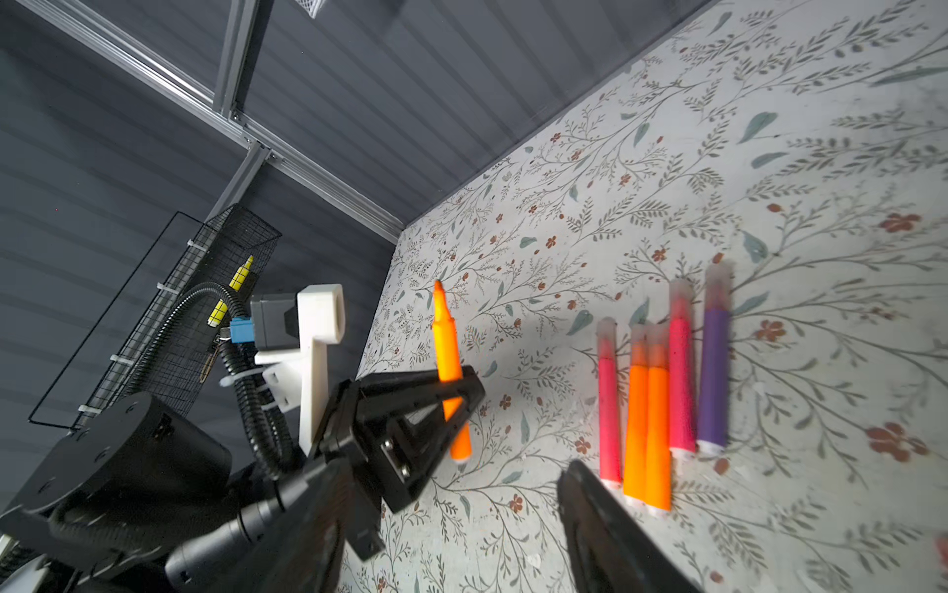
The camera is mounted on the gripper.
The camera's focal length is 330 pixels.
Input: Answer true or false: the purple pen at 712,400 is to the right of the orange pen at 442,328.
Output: true
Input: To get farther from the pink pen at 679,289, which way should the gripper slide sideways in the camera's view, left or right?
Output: left
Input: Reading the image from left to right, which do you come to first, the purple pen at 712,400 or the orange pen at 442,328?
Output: the orange pen
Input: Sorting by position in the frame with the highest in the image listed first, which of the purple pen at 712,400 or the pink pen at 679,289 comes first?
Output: the pink pen
